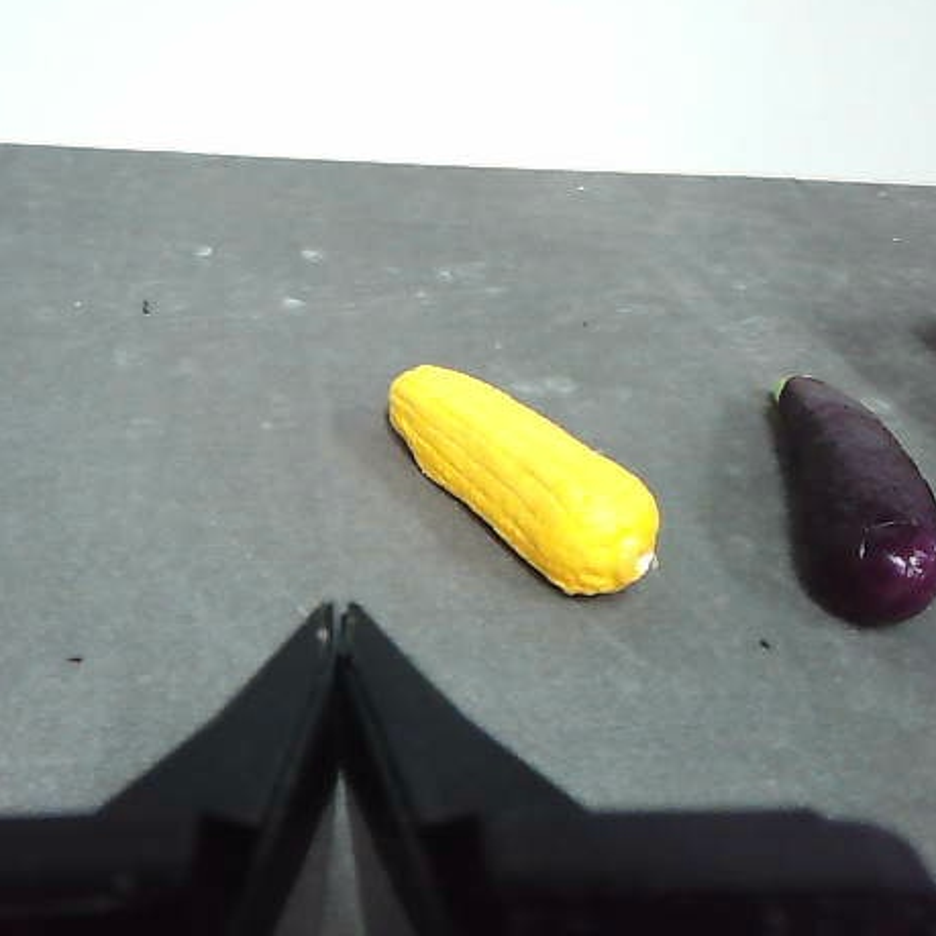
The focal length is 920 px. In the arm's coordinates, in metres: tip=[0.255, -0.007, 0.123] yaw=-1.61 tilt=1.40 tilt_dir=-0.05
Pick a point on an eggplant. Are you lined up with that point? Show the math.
Eggplant: at (863, 498)
Where the gripper would land, going straight down: below the image
Error right in the image ≈ 0.186 m
Error up in the image ≈ 0.164 m
Image right, in the arm's axes = (cos(yaw), sin(yaw)) = (cos(-1.61), sin(-1.61)) = (-0.039, -0.999)
Image up, in the arm's axes = (-sin(yaw), cos(yaw)) = (0.999, -0.039)
Move = error right × image right + error up × image up = 0.186 × (-0.039, -0.999) + 0.164 × (0.999, -0.039) = (0.157, -0.192) m
New position = tip + move = (0.255, -0.007) + (0.157, -0.192) = (0.412, -0.199) m
Length of the move = √(0.157² + (-0.192)²) = 0.248 m
Lined up (within 0.02 m)? 0.248 ≥ 0.02, so no
